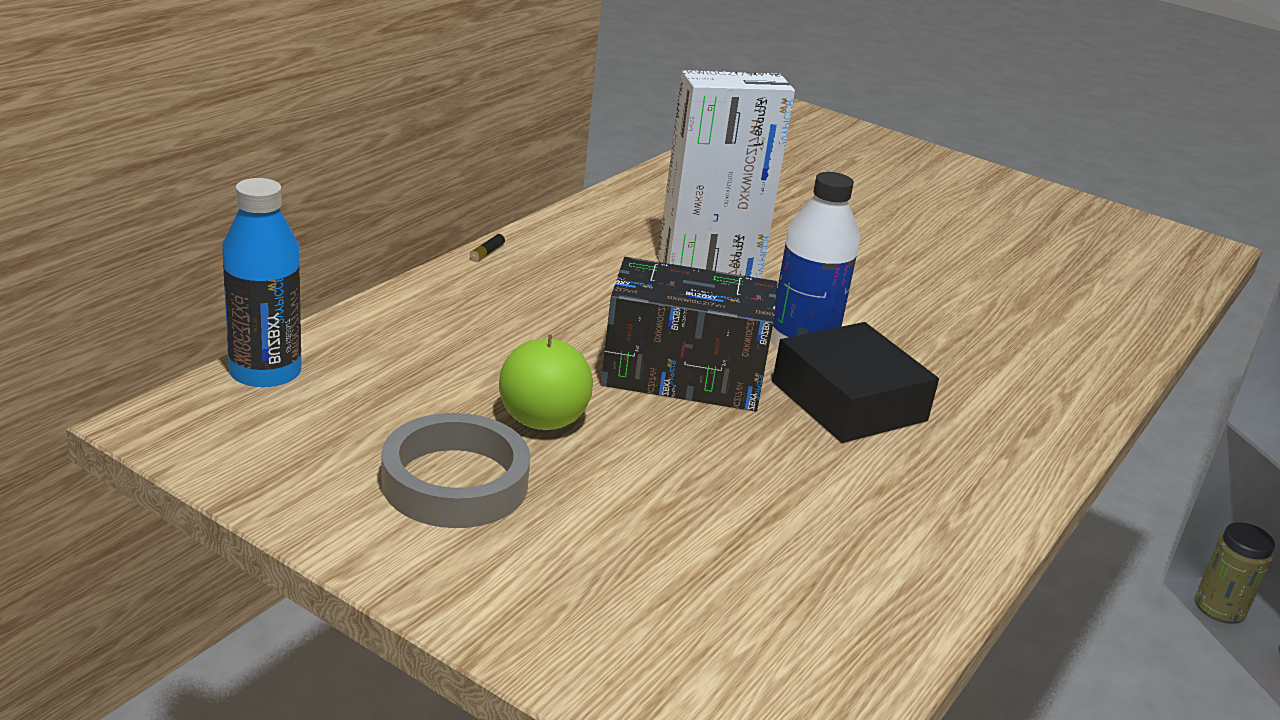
As far as I can tell, pixel (x=285, y=199) is 143.2 centimeters from the camera.
As far as I can tell, the box at (x=689, y=333) is 100.1 centimeters from the camera.
As far as I can tell, the battery at (x=487, y=247) is 119.7 centimeters from the camera.
As far as I can tell, pixel (x=275, y=231) is 93.3 centimeters from the camera.
